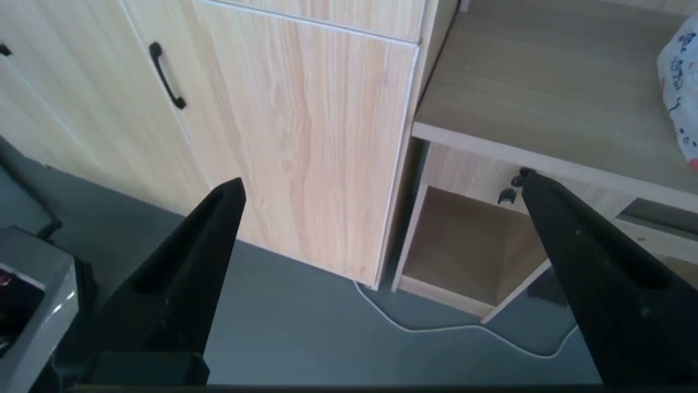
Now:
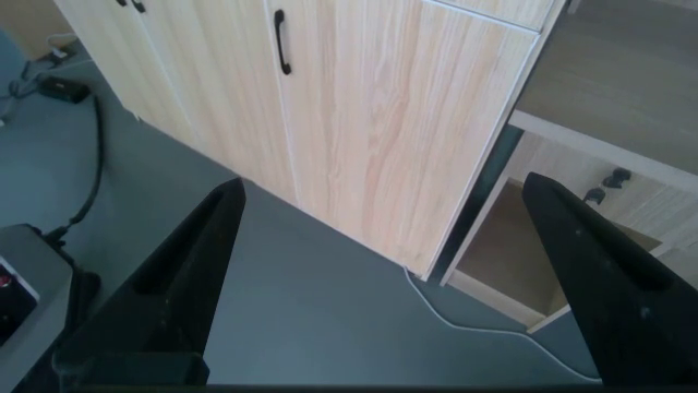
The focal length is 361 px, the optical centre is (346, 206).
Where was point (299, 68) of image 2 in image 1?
[192, 101]
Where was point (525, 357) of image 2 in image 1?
[482, 349]
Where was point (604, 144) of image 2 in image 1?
[505, 147]
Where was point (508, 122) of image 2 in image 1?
[412, 134]
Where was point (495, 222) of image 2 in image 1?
[436, 219]
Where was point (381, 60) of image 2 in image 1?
[272, 85]
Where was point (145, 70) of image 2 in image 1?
[35, 116]
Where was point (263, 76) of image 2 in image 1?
[159, 112]
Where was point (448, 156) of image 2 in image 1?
[364, 173]
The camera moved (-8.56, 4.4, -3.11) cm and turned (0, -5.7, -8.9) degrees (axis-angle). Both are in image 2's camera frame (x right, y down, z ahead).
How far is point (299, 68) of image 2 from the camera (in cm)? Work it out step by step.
Same point in image 1: (192, 101)
Lens distortion: small
Without the rotation = (192, 101) rotated by (0, 5.7, 8.9) degrees = (250, 85)
Parallax in x = 250 - 299 = -49 px
Pixels from centre = 250 - 346 = -96 px
Depth = (focal length · move right - pixels from centre · move ahead) / parallax = (361 · (-8.56) - (-96) · (-3.11)) / (-49) = (-3090.16 - 298.56) / (-49) = -3388.72 / (-49) = 69.2 cm
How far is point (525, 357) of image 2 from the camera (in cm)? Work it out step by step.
Same point in image 1: (482, 349)
Lens distortion: small
Without the rotation = (482, 349) rotated by (0, 5.7, 8.9) degrees = (499, 378)
Parallax in x = 499 - 525 = -26 px
Pixels from centre = 499 - 346 = 153 px
Depth = (focal length · move right - pixels from centre · move ahead) / parallax = (361 · (-8.56) - 153 · (-3.11)) / (-26) = (-3090.16 - (-475.83)) / (-26) = -2614.33 / (-26) = 100.6 cm
